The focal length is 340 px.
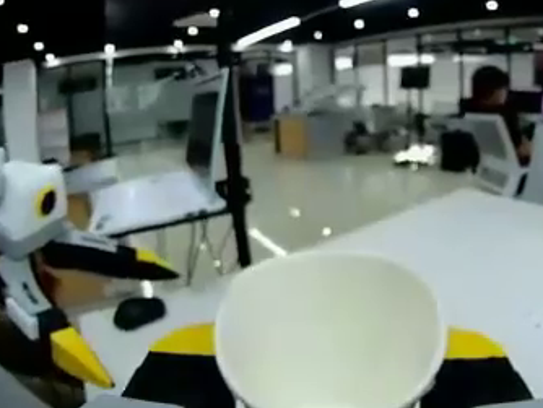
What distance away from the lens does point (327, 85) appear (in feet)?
18.742

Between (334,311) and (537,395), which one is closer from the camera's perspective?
(334,311)

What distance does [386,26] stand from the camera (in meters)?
5.267

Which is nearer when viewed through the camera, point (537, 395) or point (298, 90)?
point (537, 395)

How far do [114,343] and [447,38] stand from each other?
6.355 meters

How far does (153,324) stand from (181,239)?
2658 millimetres

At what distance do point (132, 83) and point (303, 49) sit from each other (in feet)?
11.196

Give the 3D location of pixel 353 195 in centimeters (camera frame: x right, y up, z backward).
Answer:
(94.7, 9.0, -391.0)

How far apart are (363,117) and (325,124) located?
31.14 inches

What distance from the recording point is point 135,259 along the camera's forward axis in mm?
330

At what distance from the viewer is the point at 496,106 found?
1679 mm

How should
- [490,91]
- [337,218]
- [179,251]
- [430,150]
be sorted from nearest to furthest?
[490,91] < [179,251] < [337,218] < [430,150]

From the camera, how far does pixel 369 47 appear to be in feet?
18.100

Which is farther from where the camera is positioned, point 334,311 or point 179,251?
point 179,251

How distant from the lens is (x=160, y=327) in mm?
524

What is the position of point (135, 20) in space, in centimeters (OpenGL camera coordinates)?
(-32.6, 40.5, -66.4)

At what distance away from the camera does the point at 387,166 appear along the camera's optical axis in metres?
5.036

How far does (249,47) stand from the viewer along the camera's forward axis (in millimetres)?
5854

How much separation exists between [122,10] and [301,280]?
2.734 feet

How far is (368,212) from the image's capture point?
11.050 ft

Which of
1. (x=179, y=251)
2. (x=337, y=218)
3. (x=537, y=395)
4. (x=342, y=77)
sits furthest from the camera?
(x=342, y=77)

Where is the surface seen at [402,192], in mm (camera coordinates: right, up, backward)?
(1534, 121, -3850)

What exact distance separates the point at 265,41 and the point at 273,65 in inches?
19.71
